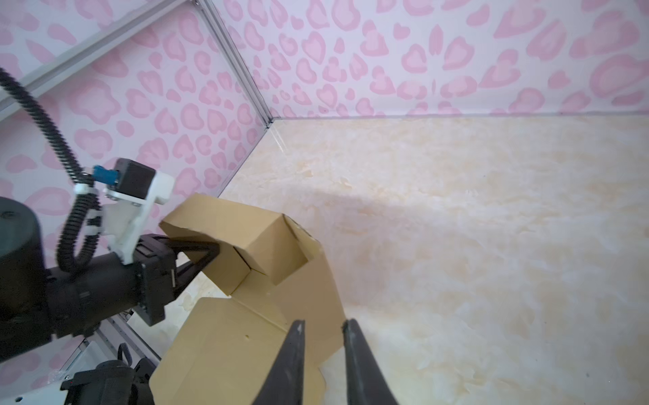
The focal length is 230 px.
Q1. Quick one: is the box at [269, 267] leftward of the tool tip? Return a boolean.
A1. true

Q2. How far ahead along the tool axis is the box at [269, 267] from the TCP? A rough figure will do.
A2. about 11cm

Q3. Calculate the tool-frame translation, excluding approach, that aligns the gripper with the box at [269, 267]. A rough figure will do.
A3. left: 5cm / down: 6cm

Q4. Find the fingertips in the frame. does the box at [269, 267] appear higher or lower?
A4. higher

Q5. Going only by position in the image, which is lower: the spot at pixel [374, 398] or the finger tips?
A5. the spot at pixel [374, 398]

